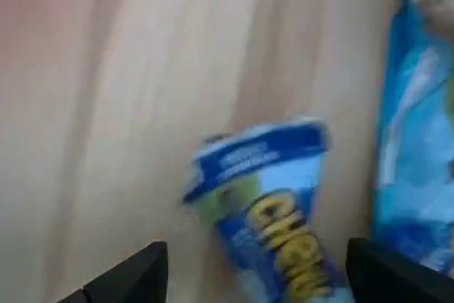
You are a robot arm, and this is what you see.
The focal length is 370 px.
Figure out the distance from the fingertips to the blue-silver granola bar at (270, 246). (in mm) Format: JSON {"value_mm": 12}
